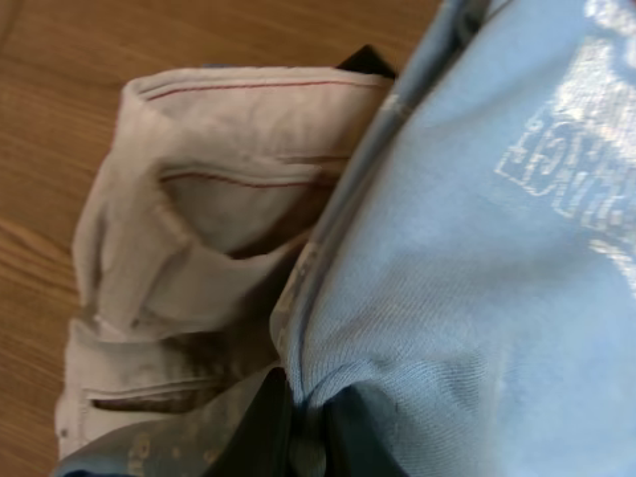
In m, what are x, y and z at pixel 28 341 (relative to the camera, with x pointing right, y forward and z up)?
(-0.188, 0.274, -0.067)

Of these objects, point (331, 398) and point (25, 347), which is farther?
point (25, 347)

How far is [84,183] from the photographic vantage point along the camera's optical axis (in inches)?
11.17

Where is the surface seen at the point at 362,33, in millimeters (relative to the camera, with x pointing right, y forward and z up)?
(30, 296, 141)

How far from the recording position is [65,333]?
0.273m

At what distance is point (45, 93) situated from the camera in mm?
292

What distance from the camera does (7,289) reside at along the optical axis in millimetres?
277

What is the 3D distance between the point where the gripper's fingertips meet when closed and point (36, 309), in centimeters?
25.6

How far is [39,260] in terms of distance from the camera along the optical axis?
279mm

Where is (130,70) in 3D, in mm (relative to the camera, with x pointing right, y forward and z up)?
(-130, 293, 116)

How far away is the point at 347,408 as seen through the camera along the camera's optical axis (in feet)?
0.239

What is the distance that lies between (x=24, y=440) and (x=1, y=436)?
15 millimetres

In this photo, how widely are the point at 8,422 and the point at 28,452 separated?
0.92 inches

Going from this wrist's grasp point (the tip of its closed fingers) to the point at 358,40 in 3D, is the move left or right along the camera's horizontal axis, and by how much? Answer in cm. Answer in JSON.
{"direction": "right", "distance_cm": 3.0}

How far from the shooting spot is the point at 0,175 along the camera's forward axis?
0.285m

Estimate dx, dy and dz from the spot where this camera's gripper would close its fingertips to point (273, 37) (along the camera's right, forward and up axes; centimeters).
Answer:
(-2.8, 20.3, 17.4)

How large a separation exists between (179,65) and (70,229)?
13.3 cm

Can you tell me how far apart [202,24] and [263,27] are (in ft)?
0.142

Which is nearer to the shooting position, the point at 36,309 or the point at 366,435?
the point at 366,435

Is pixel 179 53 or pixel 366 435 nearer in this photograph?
pixel 366 435

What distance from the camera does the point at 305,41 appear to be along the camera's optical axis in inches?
11.66

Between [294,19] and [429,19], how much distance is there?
94mm

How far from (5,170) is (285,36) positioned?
0.212 metres

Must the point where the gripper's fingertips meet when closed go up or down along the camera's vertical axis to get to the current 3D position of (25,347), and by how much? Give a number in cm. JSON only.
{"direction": "down", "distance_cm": 3.7}

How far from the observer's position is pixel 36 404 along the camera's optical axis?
0.883 ft
